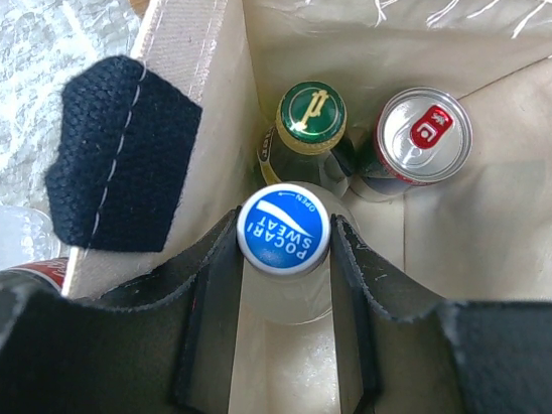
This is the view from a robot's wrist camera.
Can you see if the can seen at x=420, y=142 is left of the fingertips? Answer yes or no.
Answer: no
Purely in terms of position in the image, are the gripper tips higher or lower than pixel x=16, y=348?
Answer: In the image, the gripper tips appear higher than pixel x=16, y=348.
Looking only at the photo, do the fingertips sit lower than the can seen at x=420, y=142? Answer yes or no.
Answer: Yes.
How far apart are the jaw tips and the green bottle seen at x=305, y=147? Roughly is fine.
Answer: Around 3 centimeters to the green bottle seen at x=305, y=147.
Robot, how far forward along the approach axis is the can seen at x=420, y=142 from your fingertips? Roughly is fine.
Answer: The can seen at x=420, y=142: 6 centimeters.
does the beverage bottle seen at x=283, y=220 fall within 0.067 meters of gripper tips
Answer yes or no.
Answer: yes
